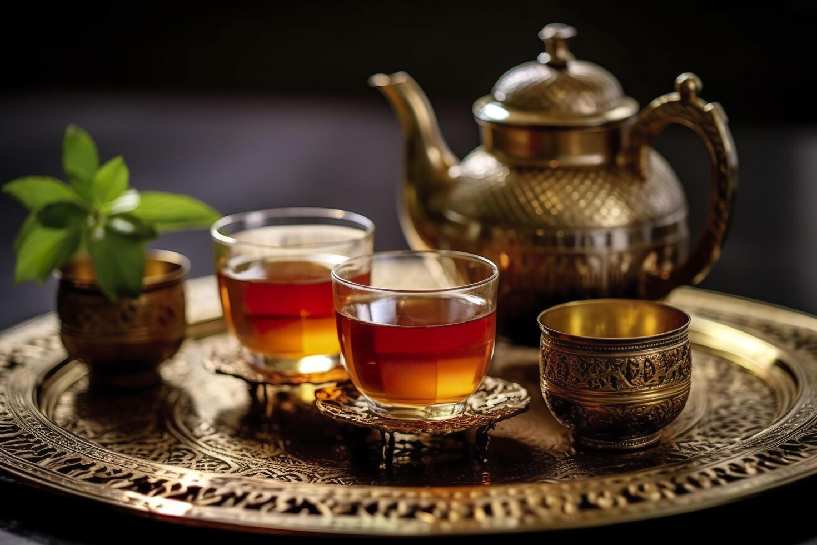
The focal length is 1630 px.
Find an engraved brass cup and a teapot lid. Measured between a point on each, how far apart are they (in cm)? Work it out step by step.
Engraved brass cup: at (615, 369), depth ≈ 76.1 cm
Teapot lid: at (556, 90), depth ≈ 88.7 cm
Gap in the image plane ≈ 14.5 cm
Depth gap = 88.7 − 76.1 = 12.6 cm
Straight-line distance = √(gap in the image plane² + depth gap²) = √(14.5² + 12.6²) = 19.2 cm
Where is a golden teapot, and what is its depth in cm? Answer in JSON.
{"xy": [565, 184], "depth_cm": 88.6}
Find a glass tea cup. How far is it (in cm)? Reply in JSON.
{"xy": [417, 329], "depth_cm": 75.8}
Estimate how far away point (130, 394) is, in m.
0.88
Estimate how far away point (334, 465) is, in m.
0.78
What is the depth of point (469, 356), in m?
0.77
